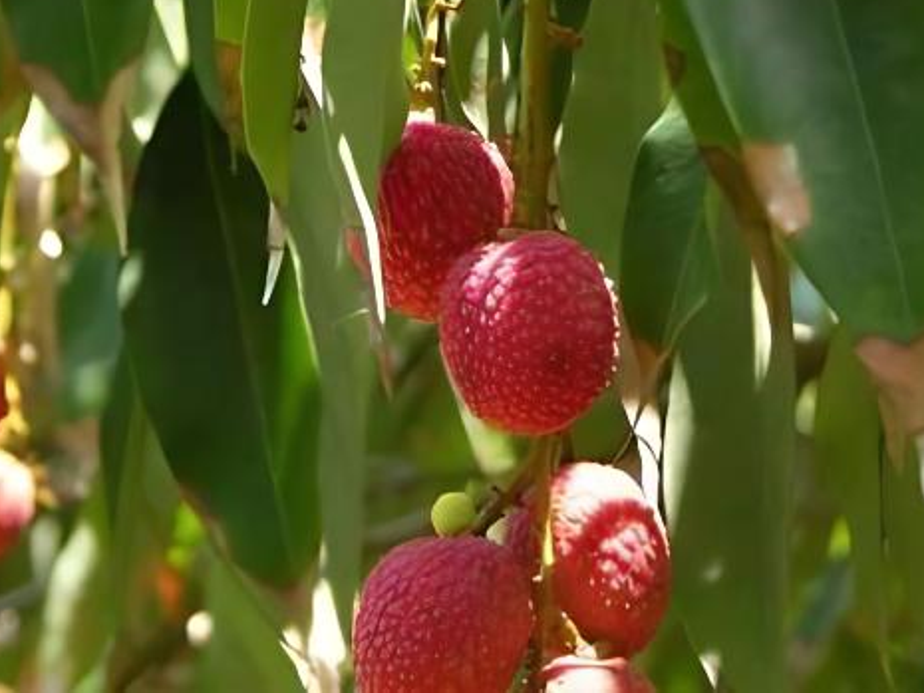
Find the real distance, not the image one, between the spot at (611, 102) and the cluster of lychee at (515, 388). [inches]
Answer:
4.3 inches
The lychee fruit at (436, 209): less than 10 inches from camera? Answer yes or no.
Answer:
no
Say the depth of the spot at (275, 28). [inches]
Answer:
25.9 inches
